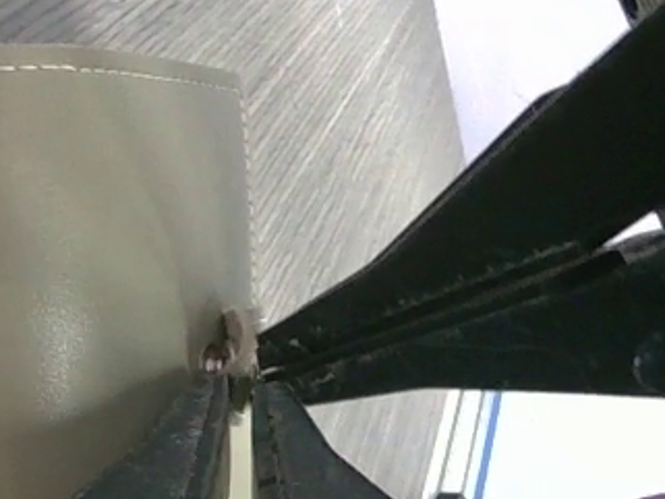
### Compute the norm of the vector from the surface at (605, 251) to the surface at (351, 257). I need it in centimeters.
About 18.7 centimeters.

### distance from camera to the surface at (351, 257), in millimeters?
It's 301 millimeters away.

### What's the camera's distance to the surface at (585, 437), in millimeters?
Around 610 millimeters.

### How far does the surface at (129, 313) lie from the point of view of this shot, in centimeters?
Around 13.0 centimeters.

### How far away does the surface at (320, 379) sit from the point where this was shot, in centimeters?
Approximately 14.6 centimeters.

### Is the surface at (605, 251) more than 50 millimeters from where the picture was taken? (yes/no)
yes

